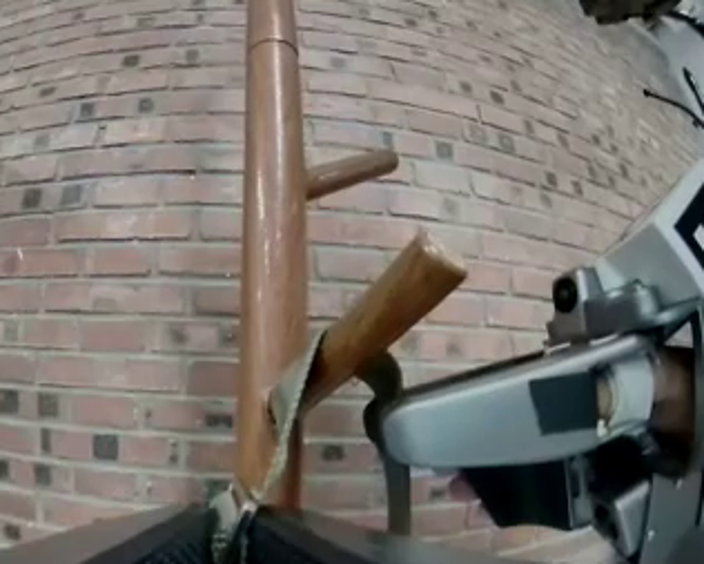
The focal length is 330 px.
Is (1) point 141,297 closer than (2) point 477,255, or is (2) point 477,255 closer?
(1) point 141,297

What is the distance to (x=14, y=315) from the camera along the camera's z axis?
347 mm

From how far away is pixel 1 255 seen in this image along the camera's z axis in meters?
0.357

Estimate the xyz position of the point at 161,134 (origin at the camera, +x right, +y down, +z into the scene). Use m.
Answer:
(-0.298, -0.263, 0.493)

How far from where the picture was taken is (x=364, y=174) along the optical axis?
21.8cm

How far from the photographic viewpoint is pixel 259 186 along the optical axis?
6.26 inches

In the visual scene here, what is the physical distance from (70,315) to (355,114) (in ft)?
1.948

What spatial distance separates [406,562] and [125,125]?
0.662 meters

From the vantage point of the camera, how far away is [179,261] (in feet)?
1.496

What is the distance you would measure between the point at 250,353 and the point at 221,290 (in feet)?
1.165

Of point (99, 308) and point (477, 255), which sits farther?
point (477, 255)

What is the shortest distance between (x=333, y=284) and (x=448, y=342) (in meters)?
0.215

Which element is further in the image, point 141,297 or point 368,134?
point 368,134

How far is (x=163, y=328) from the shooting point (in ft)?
1.400

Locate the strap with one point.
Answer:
[286,402]

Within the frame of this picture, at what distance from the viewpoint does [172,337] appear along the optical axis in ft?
1.405

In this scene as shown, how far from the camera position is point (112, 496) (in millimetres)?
341

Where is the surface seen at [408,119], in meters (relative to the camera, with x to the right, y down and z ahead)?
(0.116, -0.304, 0.648)
